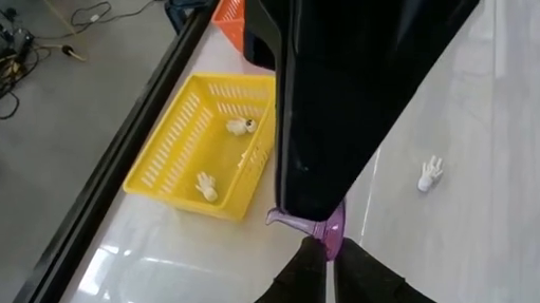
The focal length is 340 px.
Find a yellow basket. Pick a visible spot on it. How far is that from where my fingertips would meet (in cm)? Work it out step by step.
Where the fingertips would meet: pixel (330, 253), depth ≈ 11.0 cm
Yellow basket: pixel (193, 147), depth ≈ 38.2 cm
Ahead = object depth − fingertip depth = 38.2 − 11.0 = 27.2 cm
Right of the fingertips ≈ -12.7 cm
Down from the fingertips ≈ -7.0 cm
Total distance = √(ahead² + right² + down²) = √(27.2² + (-12.7)² + (-7.0)²) = 30.8 cm
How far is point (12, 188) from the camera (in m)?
1.801
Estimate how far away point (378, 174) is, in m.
0.325
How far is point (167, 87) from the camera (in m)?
0.456
